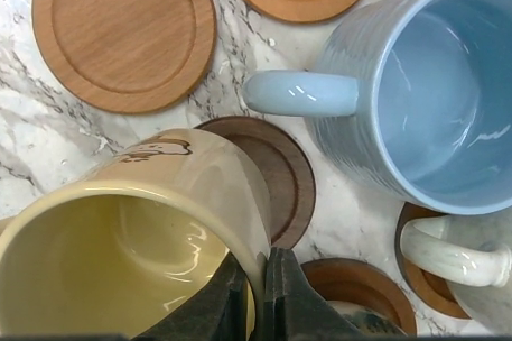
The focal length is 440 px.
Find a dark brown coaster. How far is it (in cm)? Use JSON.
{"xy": [285, 167], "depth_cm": 25.2}
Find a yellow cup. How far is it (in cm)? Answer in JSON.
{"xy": [113, 249], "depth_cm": 17.6}
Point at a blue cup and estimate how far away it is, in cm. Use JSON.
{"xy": [444, 94], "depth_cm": 25.0}
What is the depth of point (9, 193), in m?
0.24
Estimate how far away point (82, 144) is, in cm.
23.8
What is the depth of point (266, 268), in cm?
12.4
